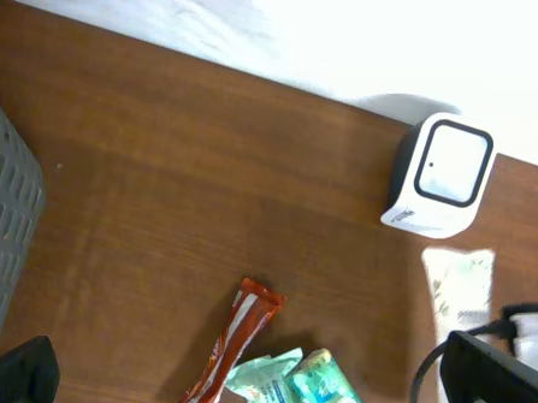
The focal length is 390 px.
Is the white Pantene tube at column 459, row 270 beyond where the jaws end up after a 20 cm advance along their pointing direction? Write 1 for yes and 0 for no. 1
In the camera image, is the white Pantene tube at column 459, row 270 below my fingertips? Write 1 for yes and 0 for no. 0
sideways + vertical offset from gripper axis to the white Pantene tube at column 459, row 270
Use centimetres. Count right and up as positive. [24, -18]
